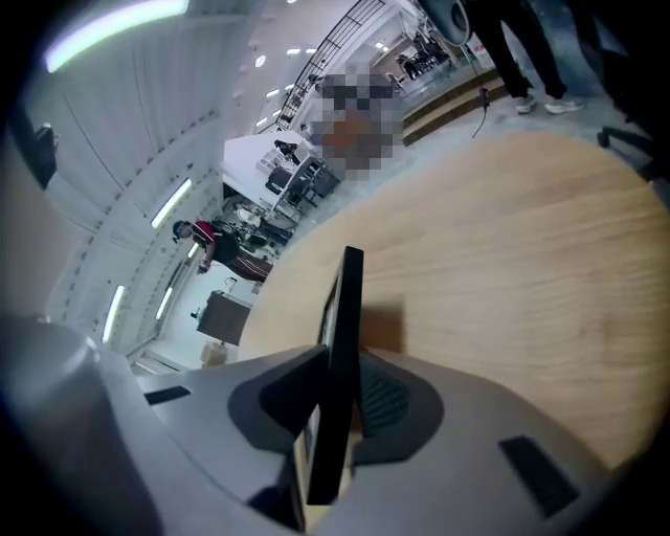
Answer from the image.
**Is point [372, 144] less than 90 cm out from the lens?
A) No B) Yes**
A

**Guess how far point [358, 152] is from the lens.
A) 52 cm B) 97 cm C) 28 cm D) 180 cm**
D

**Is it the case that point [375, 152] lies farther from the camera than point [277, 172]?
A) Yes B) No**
B

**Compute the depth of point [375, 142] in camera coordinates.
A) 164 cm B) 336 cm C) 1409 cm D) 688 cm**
A

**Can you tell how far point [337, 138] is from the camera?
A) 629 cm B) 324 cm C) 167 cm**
C

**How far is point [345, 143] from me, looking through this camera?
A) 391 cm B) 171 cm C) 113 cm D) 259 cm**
B

